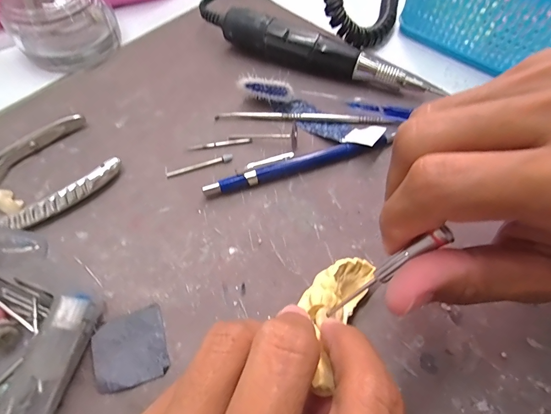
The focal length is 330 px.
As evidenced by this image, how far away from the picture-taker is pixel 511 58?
0.242 meters

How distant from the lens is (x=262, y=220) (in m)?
0.190

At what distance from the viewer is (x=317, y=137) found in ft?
0.731

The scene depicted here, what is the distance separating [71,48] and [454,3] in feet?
0.954

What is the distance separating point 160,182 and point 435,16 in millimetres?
243

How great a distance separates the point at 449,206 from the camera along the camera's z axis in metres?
0.091

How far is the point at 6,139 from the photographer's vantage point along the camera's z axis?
0.223 metres

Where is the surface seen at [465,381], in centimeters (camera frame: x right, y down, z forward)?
(8.7, 8.0, 14.9)

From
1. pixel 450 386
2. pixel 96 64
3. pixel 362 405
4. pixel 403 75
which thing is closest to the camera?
pixel 362 405

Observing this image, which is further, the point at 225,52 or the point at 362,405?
the point at 225,52

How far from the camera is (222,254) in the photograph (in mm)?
180

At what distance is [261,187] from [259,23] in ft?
0.419

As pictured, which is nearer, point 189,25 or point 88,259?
point 88,259

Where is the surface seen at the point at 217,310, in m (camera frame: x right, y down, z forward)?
(-0.029, 0.052, 0.165)

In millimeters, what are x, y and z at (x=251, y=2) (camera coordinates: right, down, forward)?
(-21, -174, 283)

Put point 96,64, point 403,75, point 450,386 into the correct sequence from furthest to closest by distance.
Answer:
point 96,64
point 403,75
point 450,386

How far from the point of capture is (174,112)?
23.6 centimetres

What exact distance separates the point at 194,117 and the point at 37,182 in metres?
0.106

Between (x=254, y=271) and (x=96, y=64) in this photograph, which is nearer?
(x=254, y=271)

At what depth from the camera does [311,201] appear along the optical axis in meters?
0.198

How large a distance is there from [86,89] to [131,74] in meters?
0.035

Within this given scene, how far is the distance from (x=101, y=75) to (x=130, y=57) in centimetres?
2.9

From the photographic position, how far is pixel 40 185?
0.666ft
